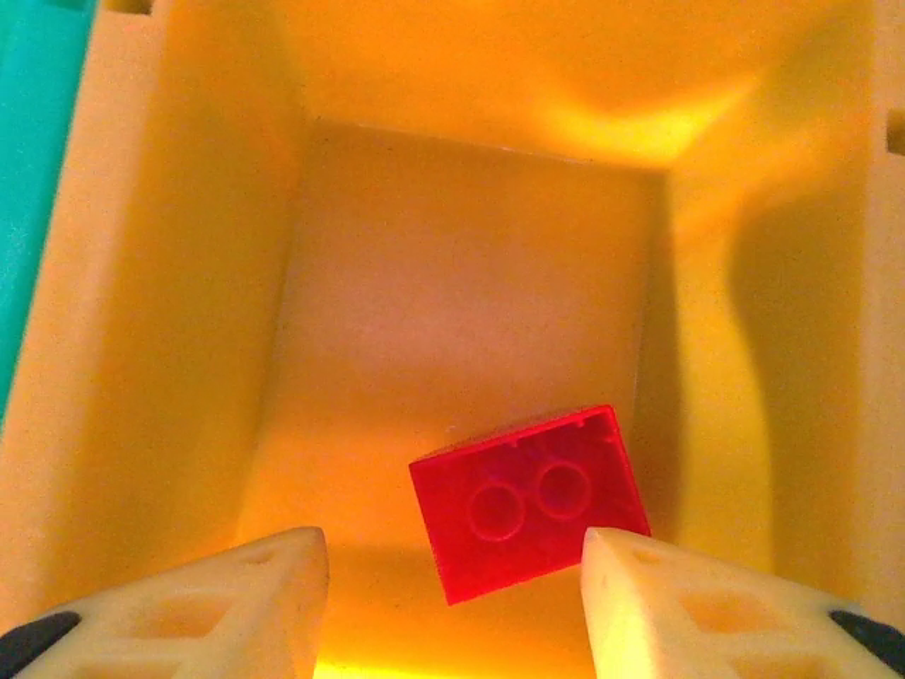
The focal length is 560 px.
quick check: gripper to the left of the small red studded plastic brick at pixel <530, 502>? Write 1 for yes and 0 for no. 1
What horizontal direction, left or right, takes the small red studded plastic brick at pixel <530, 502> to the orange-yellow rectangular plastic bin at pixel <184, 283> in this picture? Left.
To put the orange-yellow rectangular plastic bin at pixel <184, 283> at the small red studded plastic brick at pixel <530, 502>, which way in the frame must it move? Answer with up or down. Down.
